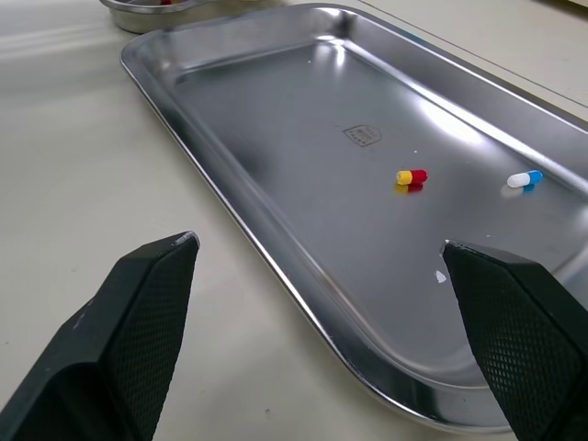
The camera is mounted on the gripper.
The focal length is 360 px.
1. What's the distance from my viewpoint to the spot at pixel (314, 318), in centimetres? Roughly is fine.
12 cm
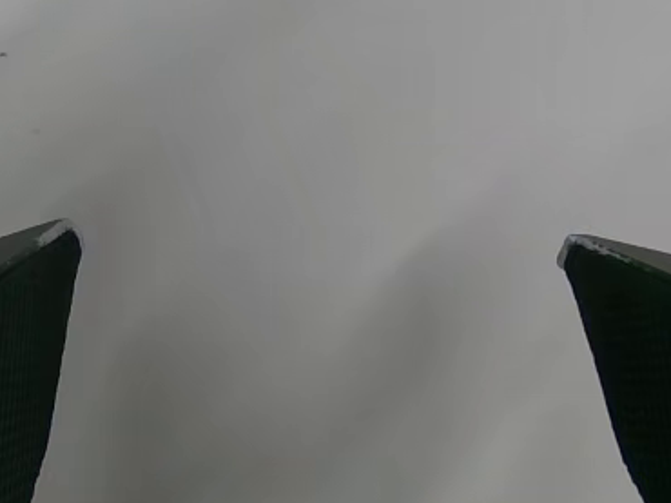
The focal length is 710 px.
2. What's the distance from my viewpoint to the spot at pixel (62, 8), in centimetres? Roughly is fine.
13 cm
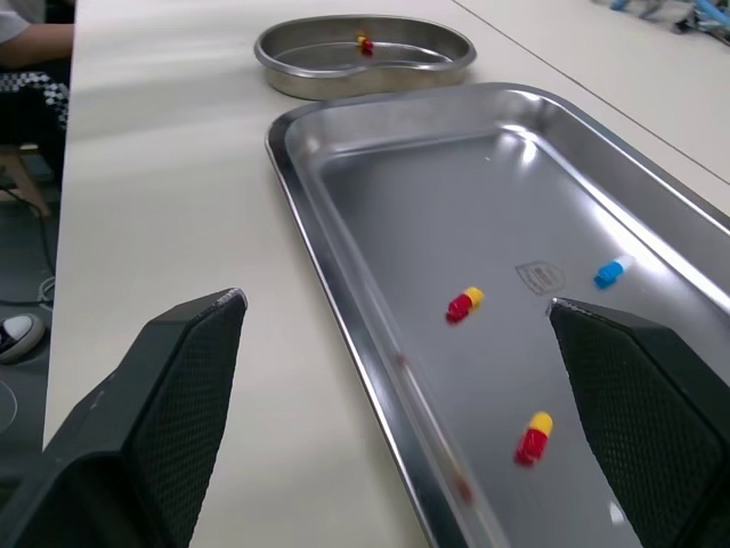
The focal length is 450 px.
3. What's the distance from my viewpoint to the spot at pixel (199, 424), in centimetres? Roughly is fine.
7 cm
